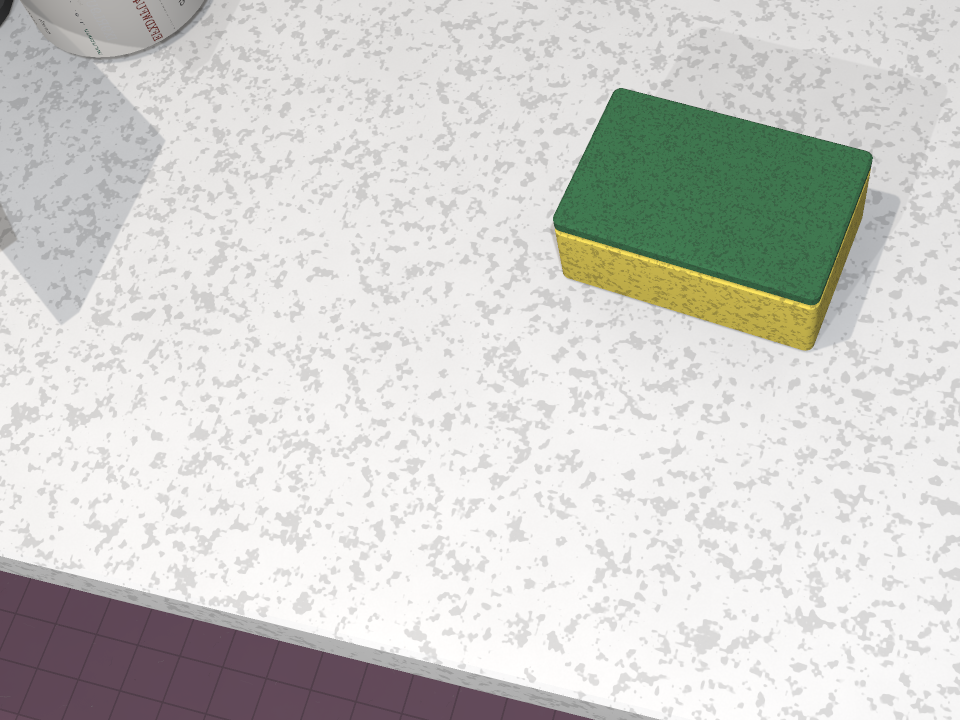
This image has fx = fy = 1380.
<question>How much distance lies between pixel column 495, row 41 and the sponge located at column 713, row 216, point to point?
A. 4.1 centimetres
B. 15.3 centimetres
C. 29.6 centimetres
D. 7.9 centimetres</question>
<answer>B</answer>
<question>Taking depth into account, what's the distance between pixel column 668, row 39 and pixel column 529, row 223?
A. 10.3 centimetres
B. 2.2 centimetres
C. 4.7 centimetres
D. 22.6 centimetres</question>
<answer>A</answer>
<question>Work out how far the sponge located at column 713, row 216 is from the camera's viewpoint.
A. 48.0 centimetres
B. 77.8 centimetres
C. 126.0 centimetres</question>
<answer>A</answer>
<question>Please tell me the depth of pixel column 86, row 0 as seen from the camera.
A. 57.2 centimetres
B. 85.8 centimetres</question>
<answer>A</answer>
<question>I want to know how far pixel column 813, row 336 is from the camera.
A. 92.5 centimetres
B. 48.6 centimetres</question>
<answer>B</answer>
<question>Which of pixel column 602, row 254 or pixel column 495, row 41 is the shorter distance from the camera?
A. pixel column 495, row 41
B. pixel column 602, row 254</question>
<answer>B</answer>
